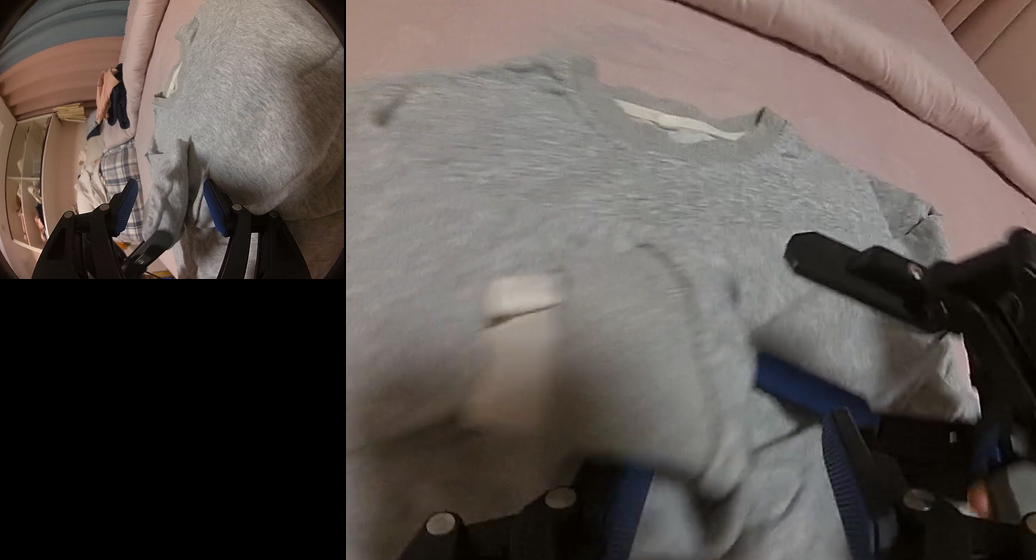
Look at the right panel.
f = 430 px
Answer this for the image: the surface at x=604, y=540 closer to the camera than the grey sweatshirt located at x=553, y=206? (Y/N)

Y.

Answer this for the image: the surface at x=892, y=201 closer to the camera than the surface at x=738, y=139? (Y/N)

N.

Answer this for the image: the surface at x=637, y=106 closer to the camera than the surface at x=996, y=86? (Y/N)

Y.

